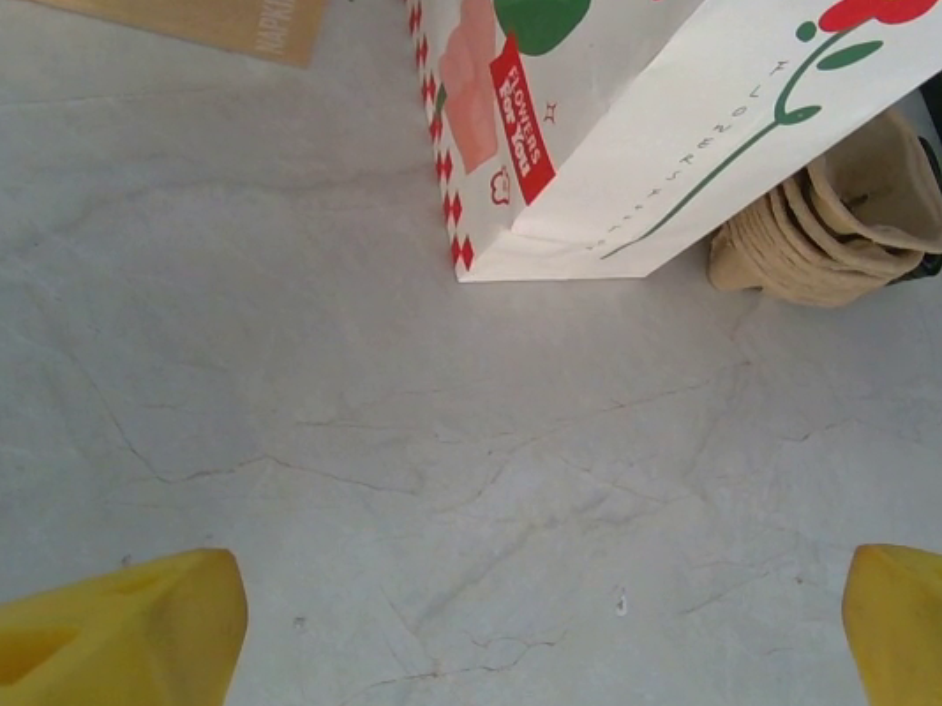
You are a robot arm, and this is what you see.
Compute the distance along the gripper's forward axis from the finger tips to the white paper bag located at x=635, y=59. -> About 15.2 centimeters.
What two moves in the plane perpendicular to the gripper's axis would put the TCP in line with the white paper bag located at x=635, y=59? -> Right 2.9 centimeters, up 5.2 centimeters.
